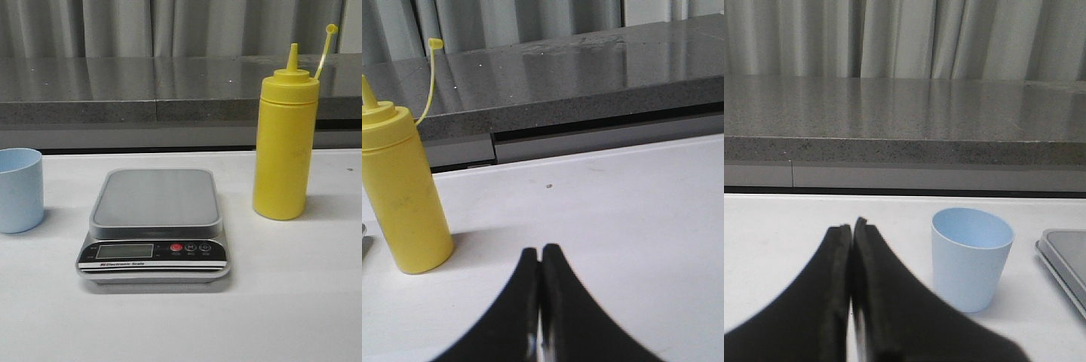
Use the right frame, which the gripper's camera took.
the cup at pixel x=970, y=258 width estimate - 68 millimeters
length estimate for the cup at pixel x=970, y=258 - 103 millimeters
